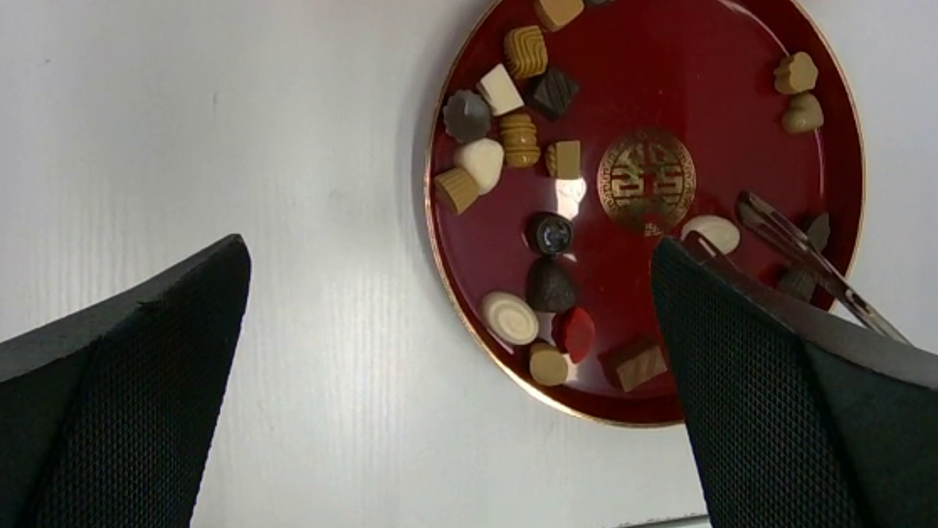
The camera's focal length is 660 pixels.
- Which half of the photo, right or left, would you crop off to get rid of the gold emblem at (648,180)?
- Right
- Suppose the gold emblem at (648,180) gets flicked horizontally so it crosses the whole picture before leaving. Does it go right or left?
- Left
